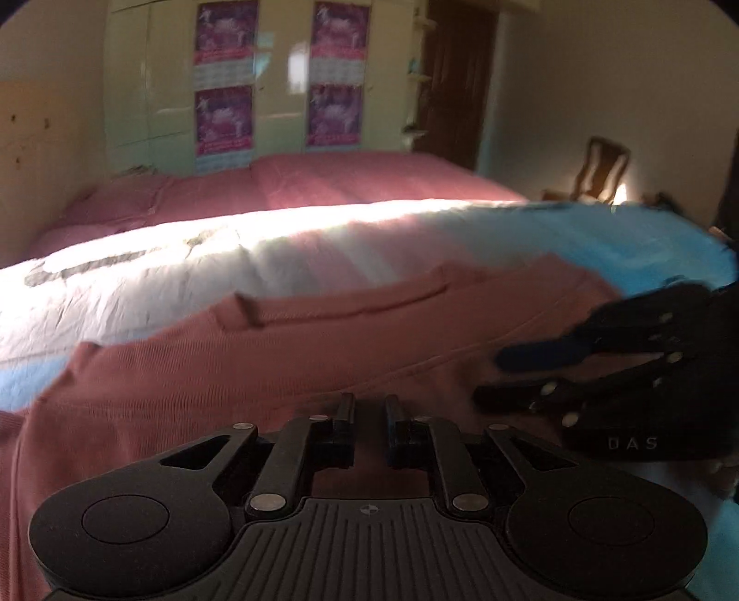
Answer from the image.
How far from the camera would you say the pink spread at (360, 180) is?
1. 0.40 m 2. 0.69 m 3. 1.20 m
3
How far from the pink spread at (360, 180) is the spot at (404, 133)?
1. 1.00 m 2. 1.65 m 3. 0.61 m 4. 2.72 m
2
For the log: distance between the spot at (173, 60) and the wooden chair at (600, 171)?
1. 5.91 m 2. 3.12 m
2
How far away from the viewer does the spot at (173, 60) sit?
1. 1.38 m 2. 0.73 m 3. 2.62 m 4. 0.39 m
1
